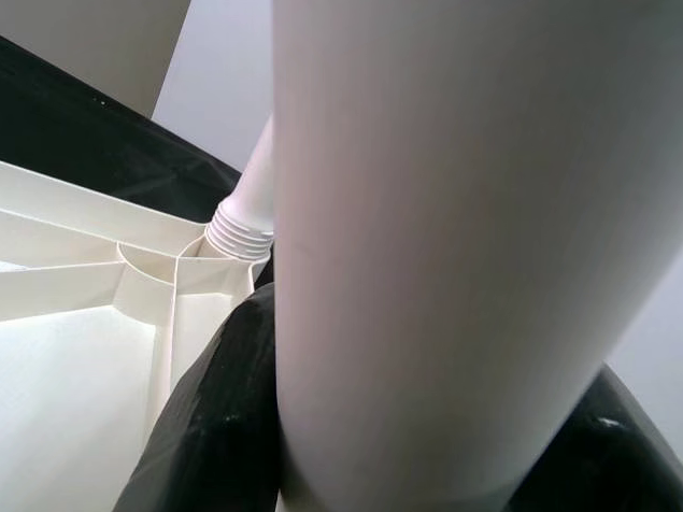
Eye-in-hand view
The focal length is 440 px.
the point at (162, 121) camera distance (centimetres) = 53
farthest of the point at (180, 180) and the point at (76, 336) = point at (180, 180)
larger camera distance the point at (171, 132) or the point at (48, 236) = point at (171, 132)
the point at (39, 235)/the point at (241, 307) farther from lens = point at (39, 235)
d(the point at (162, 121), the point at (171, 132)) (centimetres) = 4
